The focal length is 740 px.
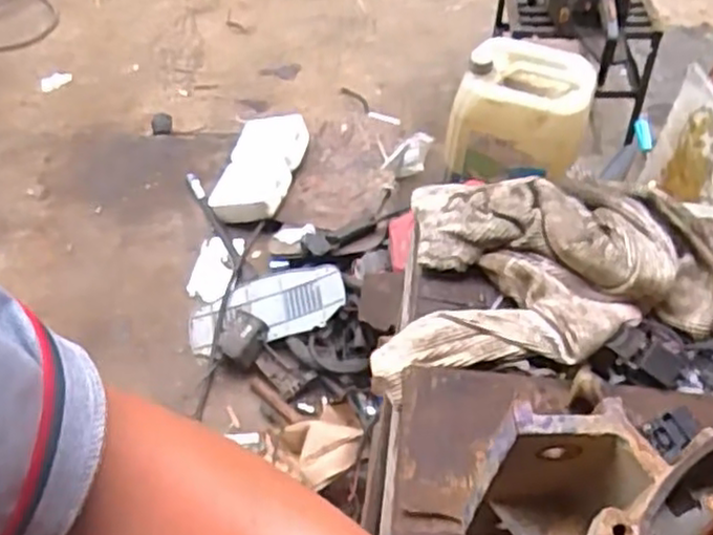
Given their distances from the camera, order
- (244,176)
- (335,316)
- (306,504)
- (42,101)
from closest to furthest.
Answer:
(306,504) < (335,316) < (244,176) < (42,101)

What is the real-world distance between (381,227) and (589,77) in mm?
537

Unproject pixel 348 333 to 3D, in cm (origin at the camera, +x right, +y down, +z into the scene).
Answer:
(-1.7, 13.6, 155.1)

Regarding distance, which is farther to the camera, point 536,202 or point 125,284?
point 125,284

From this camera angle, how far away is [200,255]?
174.5cm

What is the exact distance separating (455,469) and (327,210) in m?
1.230

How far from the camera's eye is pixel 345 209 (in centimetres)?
176.7

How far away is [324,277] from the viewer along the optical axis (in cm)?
160.8

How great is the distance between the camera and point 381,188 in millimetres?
1773

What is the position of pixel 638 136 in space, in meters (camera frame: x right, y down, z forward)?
(0.692, -0.322, 1.835)

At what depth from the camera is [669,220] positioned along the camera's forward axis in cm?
70.2

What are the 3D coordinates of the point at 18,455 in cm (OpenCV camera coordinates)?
(-11.9, 6.6, 26.1)

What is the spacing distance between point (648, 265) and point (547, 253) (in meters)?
0.085

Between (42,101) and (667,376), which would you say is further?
(42,101)

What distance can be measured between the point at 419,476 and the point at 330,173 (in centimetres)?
129.6

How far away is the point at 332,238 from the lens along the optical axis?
1624 millimetres

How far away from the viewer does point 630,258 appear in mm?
633

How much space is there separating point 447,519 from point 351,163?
1362 mm

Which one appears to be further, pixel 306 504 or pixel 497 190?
pixel 497 190

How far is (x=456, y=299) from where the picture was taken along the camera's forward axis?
0.684 metres

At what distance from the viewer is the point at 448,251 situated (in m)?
0.688

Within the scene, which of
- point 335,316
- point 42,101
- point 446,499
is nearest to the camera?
point 446,499

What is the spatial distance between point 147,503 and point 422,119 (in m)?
1.813
